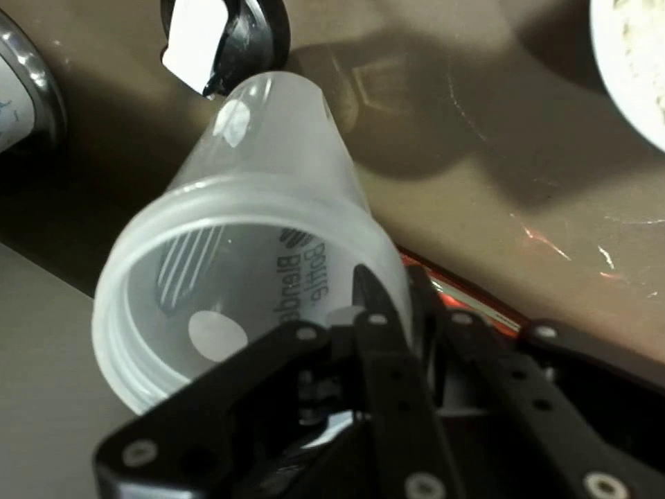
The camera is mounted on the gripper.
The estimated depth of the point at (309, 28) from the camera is 337 millimetres.
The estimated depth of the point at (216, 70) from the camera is 340 millimetres.
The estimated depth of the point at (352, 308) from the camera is 145 millimetres.
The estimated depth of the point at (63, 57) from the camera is 464 millimetres.
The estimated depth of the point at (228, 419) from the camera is 92 millimetres.
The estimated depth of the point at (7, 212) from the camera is 554 millimetres.
